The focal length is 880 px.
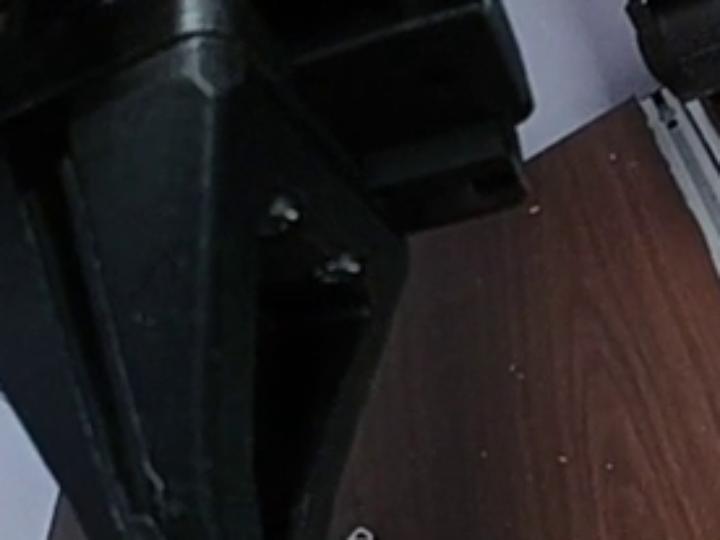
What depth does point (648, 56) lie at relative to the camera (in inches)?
16.89

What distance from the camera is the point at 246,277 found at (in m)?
0.10

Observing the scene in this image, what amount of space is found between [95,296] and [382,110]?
0.159 ft

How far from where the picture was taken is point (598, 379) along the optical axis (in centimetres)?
48.9

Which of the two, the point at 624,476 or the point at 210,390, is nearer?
the point at 210,390

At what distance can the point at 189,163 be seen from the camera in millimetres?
92

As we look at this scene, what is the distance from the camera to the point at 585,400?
1.592ft

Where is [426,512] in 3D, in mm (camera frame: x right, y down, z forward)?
(40, 145, 512)

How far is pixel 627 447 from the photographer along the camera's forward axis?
44.3cm

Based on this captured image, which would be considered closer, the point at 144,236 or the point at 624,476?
the point at 144,236

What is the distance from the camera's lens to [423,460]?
54.5 centimetres

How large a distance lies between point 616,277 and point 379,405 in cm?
19.1

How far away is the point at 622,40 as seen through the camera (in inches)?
25.68

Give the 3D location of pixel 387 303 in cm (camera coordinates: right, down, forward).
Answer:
(0.4, 0.5, 13.6)

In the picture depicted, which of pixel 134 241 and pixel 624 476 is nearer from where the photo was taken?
pixel 134 241

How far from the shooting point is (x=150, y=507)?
9.4cm

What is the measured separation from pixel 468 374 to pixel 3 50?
0.49m

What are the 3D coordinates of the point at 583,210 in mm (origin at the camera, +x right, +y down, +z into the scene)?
(155, -44, 604)

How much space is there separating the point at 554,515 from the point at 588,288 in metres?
0.16

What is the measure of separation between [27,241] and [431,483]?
1.498 feet

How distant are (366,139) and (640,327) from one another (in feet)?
1.33
